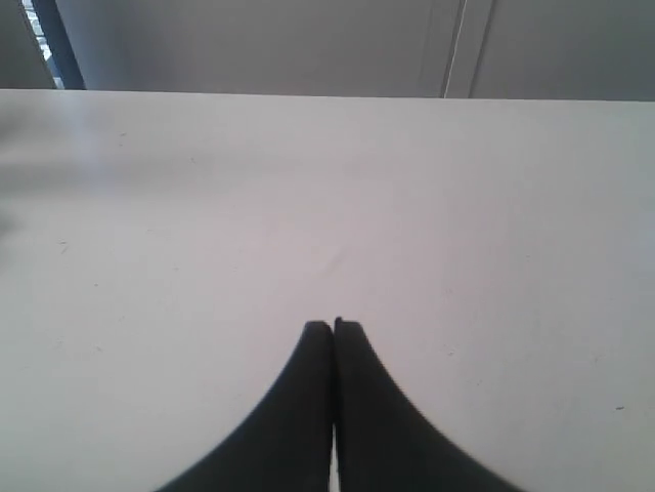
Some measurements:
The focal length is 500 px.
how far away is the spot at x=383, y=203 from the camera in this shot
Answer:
55.8cm
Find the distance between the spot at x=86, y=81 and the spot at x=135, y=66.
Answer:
11.9cm
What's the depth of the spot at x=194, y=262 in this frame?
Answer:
48.6cm
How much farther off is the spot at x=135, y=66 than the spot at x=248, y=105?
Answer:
38.1cm
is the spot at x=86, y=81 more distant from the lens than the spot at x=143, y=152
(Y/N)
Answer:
Y
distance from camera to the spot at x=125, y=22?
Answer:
101.4cm
